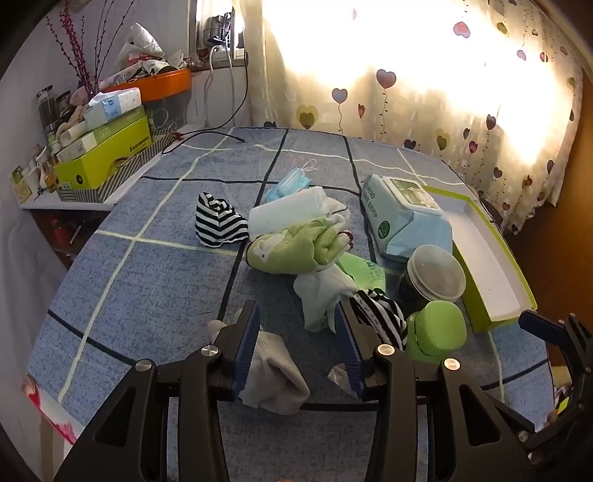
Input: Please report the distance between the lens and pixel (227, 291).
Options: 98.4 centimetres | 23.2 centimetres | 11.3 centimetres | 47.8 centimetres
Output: 23.2 centimetres
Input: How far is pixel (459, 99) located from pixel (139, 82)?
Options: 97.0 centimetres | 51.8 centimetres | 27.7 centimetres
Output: 97.0 centimetres
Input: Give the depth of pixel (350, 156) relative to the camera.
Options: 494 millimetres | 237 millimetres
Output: 494 millimetres
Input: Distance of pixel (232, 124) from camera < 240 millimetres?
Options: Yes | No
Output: No
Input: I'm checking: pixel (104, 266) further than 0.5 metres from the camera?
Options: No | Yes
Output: No
